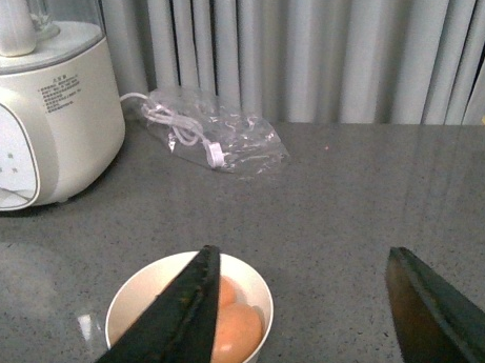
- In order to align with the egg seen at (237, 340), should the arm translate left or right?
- Left
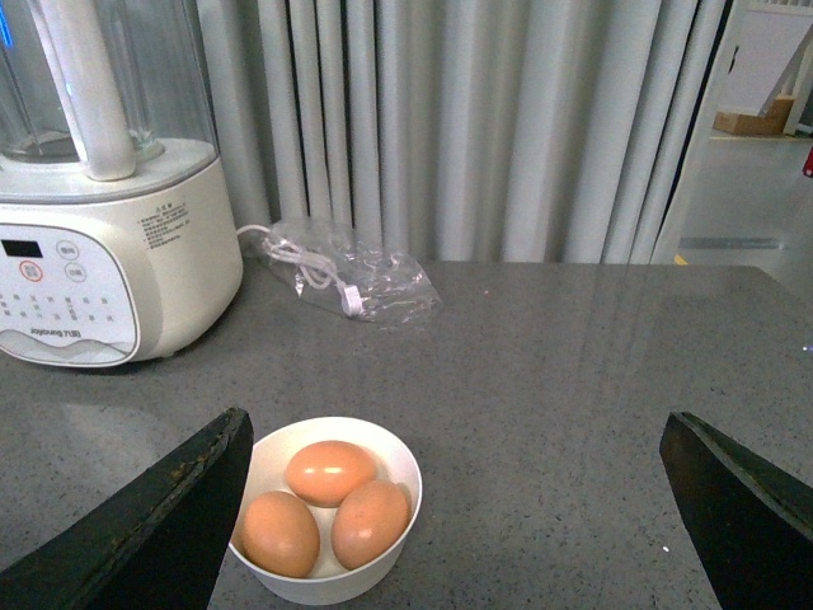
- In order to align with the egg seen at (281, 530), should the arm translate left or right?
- Left
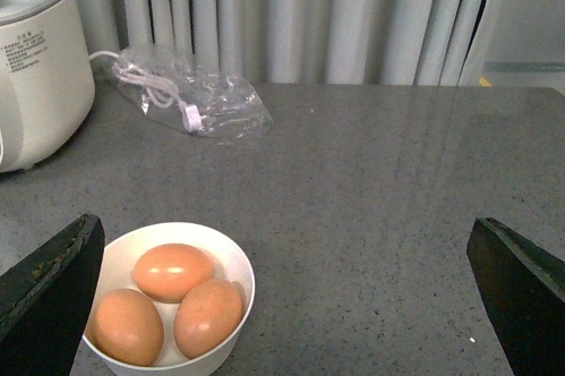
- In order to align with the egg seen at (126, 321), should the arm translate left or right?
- Left
